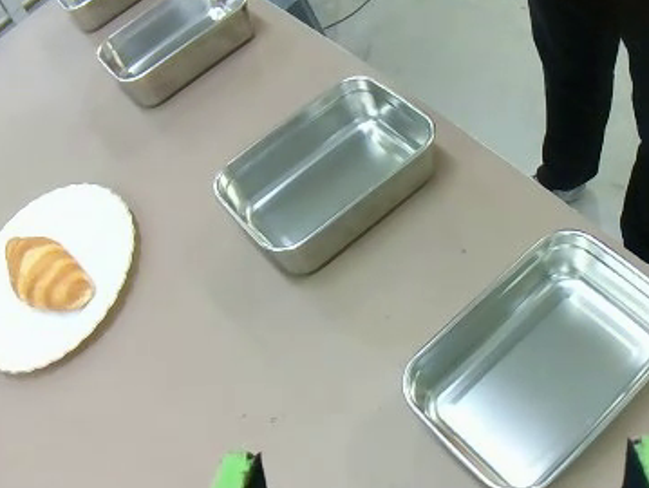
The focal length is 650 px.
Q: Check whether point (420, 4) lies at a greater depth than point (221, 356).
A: yep
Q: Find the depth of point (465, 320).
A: roughly 445 mm
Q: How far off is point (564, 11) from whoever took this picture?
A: roughly 1014 mm
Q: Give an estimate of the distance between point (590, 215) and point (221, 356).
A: roughly 1212 mm
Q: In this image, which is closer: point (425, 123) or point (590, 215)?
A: point (425, 123)
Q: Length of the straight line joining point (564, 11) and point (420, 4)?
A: roughly 1229 mm
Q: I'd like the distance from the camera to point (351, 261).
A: roughly 559 mm
